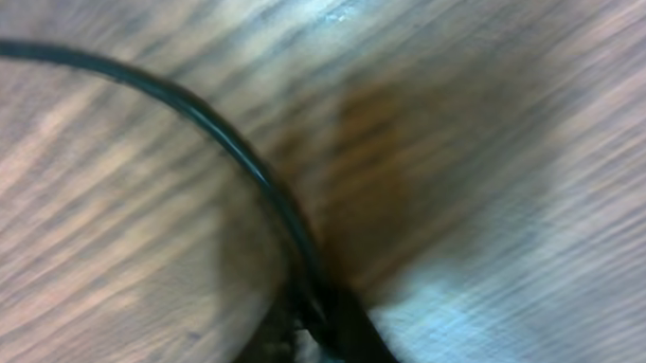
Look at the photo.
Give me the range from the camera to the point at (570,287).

As far as I can tell, the point at (570,287) is 87 mm from the camera.

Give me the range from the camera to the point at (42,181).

As far as I can tell, the point at (42,181) is 97 mm from the camera.

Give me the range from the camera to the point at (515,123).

As far as I can tell, the point at (515,123) is 78 mm from the camera.

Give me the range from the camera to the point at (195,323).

As far as I can tell, the point at (195,323) is 104 mm from the camera.

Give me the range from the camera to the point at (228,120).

As far as I can tell, the point at (228,120) is 86 mm from the camera.

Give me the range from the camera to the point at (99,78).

As far as I can tell, the point at (99,78) is 87 mm from the camera.

